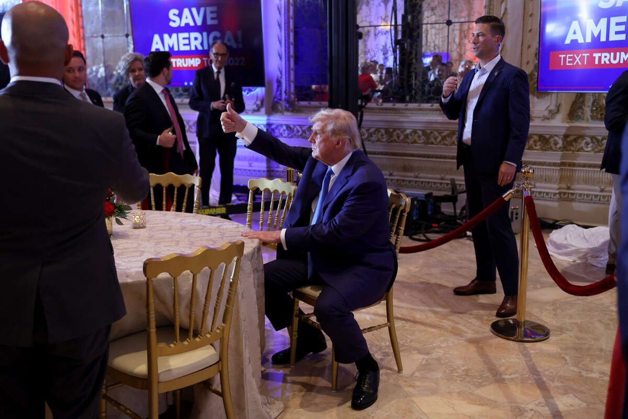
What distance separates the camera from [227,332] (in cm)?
219

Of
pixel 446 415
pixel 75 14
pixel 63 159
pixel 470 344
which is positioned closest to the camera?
pixel 63 159

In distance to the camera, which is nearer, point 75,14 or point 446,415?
point 446,415

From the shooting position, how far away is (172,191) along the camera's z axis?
187 inches

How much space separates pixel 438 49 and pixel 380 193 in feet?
12.6

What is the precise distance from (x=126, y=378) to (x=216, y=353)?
1.05ft

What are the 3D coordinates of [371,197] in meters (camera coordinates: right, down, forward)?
(0.25, -0.05, 2.64)

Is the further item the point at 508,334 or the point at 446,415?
the point at 508,334

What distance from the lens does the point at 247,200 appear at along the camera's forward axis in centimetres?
667

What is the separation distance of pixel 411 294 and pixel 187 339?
223 centimetres

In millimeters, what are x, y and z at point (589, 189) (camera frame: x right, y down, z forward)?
(2537, -181, 5547)

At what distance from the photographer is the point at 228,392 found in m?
2.22

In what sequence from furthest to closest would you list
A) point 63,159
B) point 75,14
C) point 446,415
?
point 75,14
point 446,415
point 63,159

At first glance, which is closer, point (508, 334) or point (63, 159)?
point (63, 159)

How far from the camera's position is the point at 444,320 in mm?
3592

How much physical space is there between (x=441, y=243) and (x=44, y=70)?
2.54 meters

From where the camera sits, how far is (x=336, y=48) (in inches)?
195

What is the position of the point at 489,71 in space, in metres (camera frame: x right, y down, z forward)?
(1.10, -0.86, 3.77)

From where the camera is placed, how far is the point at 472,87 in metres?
3.88

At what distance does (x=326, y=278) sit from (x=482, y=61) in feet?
6.37

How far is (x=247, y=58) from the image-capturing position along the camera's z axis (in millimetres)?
6750

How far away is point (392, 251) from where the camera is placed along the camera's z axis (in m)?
2.79

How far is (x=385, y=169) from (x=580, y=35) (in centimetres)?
224
